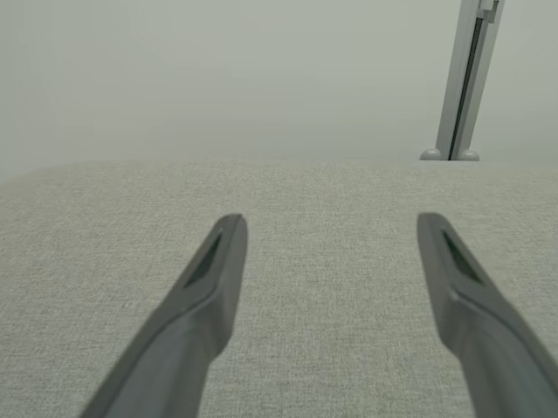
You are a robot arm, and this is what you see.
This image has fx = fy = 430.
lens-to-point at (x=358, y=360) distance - 9 in
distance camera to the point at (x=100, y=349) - 10 in
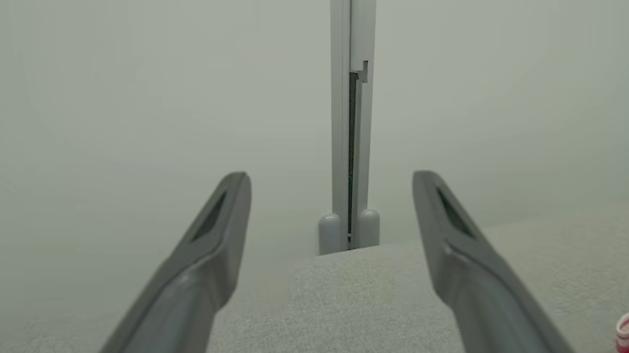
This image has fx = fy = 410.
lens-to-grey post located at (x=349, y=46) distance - 25 in
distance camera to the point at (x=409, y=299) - 13 in
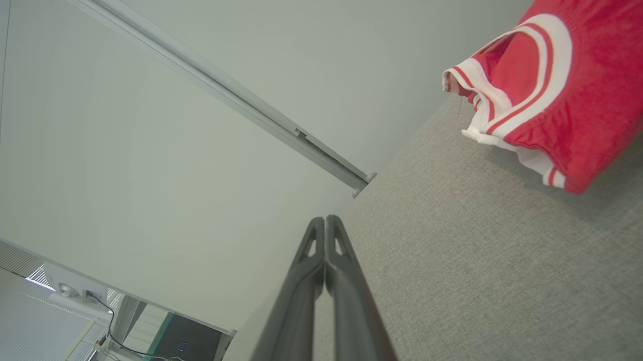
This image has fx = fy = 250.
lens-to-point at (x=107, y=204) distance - 35 in
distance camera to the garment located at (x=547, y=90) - 6 in
